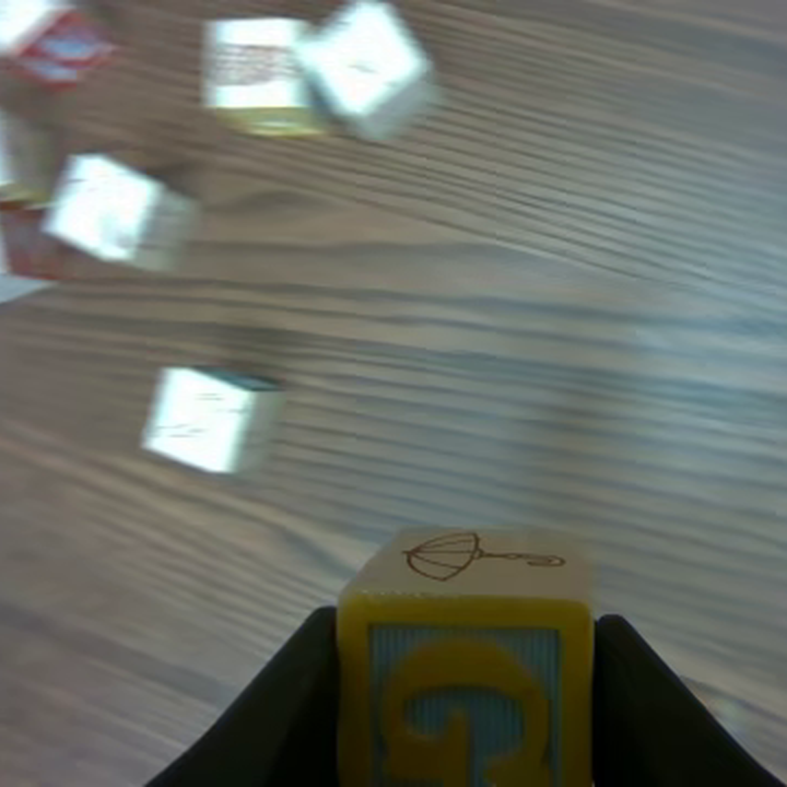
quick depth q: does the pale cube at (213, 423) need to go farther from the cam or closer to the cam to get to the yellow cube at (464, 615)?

Closer

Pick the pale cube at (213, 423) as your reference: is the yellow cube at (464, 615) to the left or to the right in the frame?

Right

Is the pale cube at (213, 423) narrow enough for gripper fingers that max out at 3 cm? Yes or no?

No

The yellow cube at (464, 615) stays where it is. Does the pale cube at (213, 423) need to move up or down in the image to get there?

Down

